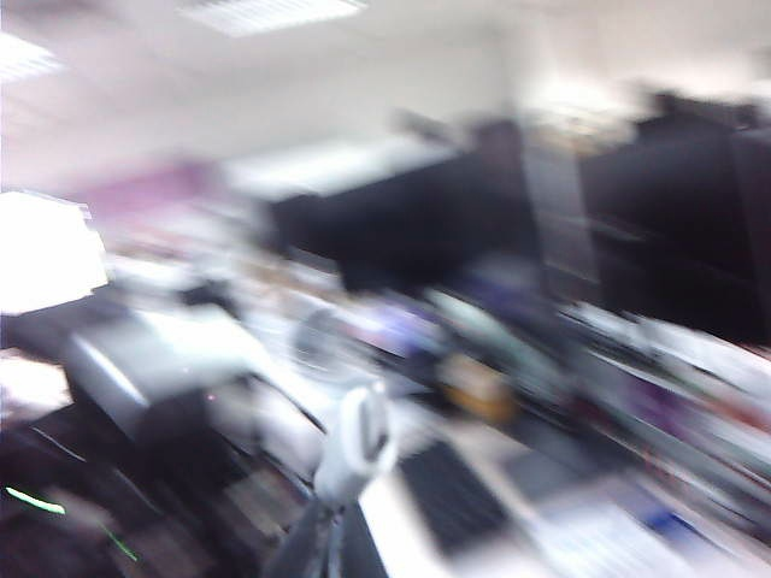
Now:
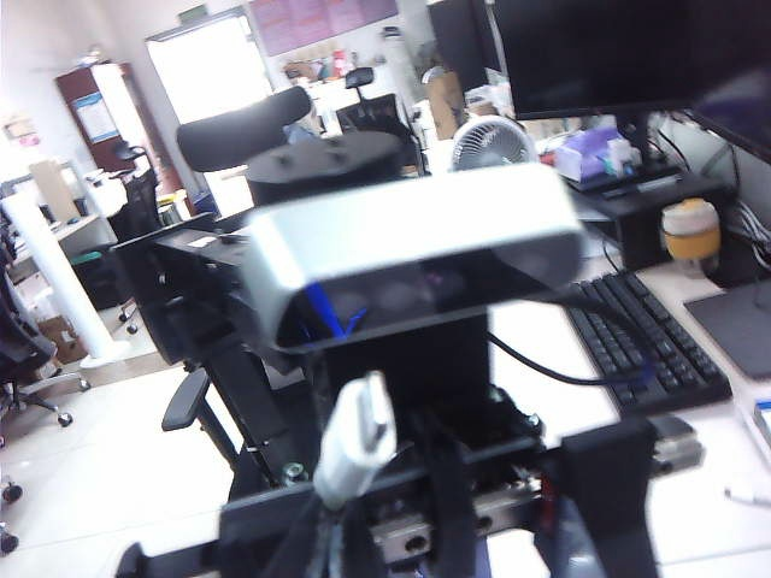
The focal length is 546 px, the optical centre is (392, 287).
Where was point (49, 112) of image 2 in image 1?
out of view
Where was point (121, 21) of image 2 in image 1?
out of view
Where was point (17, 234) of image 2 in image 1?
out of view
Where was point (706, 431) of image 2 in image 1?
[508, 569]
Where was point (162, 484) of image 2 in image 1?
out of view
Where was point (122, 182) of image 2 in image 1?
out of view
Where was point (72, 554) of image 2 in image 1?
out of view
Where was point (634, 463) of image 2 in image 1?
moved
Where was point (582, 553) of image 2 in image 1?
out of view
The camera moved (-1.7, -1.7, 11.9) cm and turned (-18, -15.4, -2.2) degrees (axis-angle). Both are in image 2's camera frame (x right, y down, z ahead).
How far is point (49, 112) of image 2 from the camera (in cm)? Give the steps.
Match in image 1: out of view, so can't triangulate
Estimated depth ~ 479.1 cm
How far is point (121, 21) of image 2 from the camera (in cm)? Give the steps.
Match in image 1: out of view, so can't triangulate
Estimated depth ~ 539.7 cm
